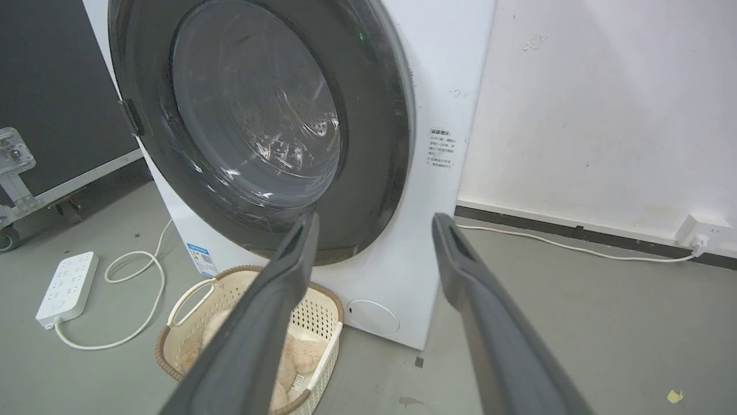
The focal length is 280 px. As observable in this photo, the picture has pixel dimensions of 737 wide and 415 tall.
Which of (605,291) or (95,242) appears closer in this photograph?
(605,291)

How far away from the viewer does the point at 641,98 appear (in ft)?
2.122

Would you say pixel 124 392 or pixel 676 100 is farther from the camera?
pixel 676 100

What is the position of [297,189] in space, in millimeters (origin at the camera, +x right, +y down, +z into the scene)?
(-120, -25, 499)

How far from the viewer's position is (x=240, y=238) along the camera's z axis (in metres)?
0.512

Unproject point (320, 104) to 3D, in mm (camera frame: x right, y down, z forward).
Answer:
(-65, -140, 399)

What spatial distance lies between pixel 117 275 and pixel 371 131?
91.0 cm

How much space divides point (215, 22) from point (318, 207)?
29.1cm

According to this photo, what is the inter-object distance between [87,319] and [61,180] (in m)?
0.538

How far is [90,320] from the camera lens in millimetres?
671

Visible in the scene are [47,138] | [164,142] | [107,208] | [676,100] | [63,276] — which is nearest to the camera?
[164,142]

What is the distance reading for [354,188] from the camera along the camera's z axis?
1.213 feet

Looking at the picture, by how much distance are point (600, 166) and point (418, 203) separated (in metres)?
0.688

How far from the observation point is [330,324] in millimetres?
582

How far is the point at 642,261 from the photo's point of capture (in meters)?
0.804

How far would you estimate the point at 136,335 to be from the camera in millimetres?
635

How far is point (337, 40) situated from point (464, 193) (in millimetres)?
763

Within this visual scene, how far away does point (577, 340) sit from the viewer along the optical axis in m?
0.620

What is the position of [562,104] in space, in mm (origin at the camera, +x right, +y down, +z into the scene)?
(502, -255, 713)

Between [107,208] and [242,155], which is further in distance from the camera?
[107,208]

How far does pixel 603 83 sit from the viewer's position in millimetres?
661

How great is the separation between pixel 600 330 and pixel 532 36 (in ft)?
2.331

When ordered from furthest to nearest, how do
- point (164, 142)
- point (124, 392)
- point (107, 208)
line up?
1. point (107, 208)
2. point (124, 392)
3. point (164, 142)
